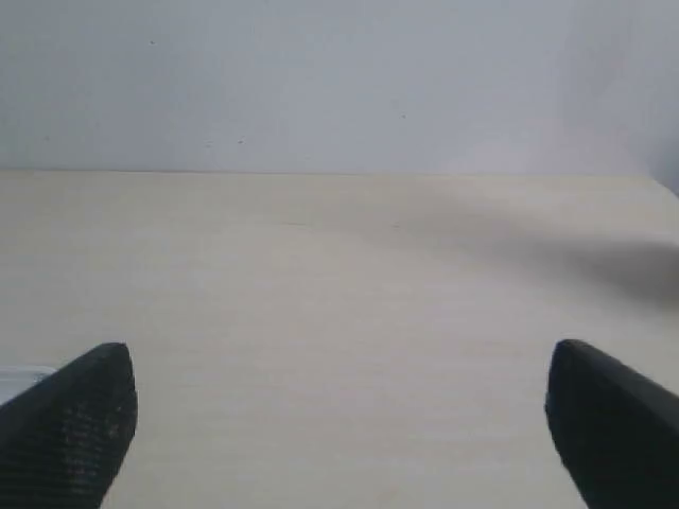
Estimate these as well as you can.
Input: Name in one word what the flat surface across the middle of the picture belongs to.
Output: Table
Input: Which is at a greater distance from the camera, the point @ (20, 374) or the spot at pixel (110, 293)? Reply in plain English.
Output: Looking at the point @ (20, 374) and the spot at pixel (110, 293), the one further back is the spot at pixel (110, 293).
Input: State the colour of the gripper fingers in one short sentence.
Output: The gripper fingers are black.
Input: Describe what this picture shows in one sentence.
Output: Two dark gripper fingers reach over a mostly empty, pale wooden table with a plain grey wall behind it and part of a whitish object at the left edge.
